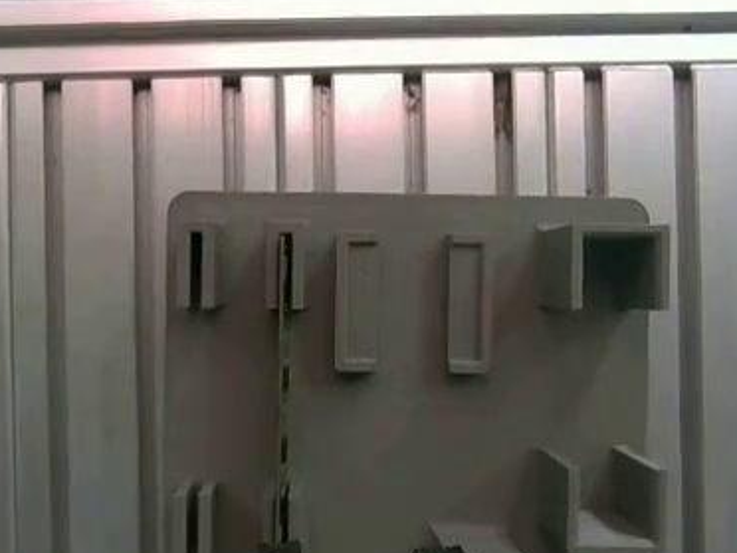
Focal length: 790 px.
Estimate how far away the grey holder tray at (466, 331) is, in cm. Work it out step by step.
True size ≈ 20.8 cm
Opposite edges: (158, 442), (644, 450)
Apparent size = sqrt((644 - 158)^2 + (450 - 442)^2) = 486 px
Distance from the camera = focal length * true size / apparent size = 790 * 20.8 / 486 = 33.8 cm
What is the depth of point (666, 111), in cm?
34.2
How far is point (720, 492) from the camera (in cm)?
34.0
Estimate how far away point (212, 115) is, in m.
0.345
